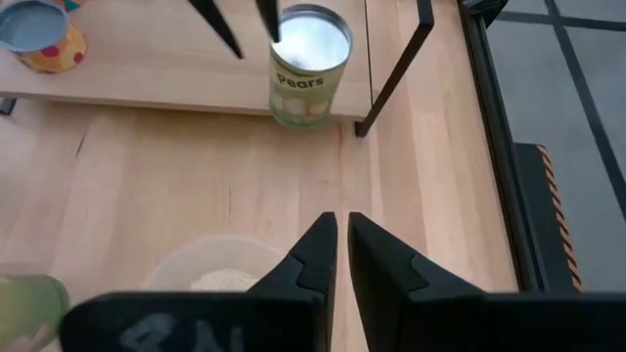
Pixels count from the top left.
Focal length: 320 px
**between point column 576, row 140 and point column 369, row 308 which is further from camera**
point column 576, row 140

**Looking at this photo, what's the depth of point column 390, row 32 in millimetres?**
448

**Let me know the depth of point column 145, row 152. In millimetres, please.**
346

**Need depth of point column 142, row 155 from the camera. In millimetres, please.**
344

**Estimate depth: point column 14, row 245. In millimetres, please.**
299

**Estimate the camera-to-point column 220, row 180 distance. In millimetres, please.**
346

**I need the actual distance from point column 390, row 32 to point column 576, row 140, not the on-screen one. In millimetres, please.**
1669

